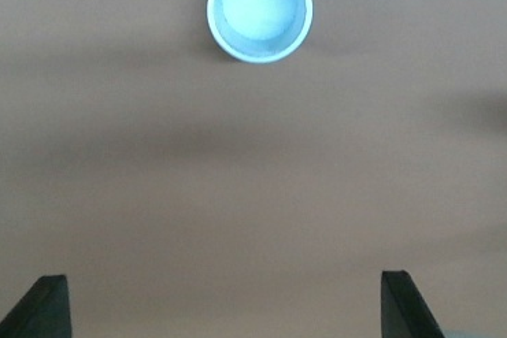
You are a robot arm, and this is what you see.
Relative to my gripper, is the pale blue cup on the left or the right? right
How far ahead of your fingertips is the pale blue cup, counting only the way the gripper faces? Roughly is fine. 39 cm
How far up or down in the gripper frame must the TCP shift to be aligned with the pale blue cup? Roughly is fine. up: 10 cm
